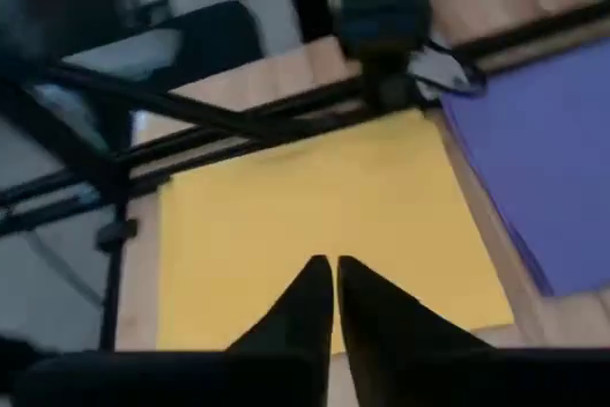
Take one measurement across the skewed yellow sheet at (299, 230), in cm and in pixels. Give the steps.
Physical size ≈ 33.2 cm
Opposite edges: (162, 242), (471, 217)
Size in the image = √((471 − 162)² + (242 − 217)²) = 310 px
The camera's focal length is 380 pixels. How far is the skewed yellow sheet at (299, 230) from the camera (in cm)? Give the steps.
Depth = focal length × physical size ÷ size in the image = 380 × 33.2 ÷ 310 = 40.7 cm
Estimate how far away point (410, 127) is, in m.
0.42
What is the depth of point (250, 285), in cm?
37.7
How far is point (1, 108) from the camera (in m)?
0.33
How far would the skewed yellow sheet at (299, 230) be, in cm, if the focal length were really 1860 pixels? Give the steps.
Depth = focal length × physical size ÷ size in the image = 1860 × 33.2 ÷ 310 = 199.2 cm
